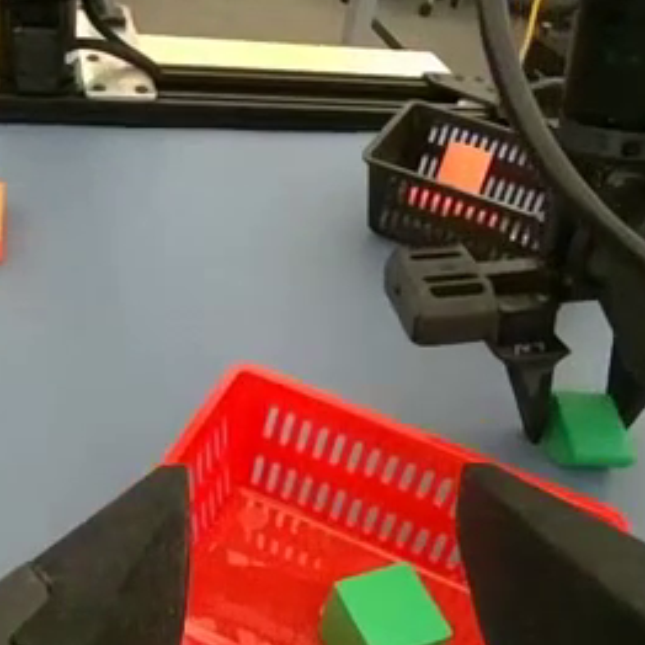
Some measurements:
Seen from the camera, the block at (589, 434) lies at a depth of 36.3 cm.
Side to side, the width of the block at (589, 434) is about 3.7 cm.
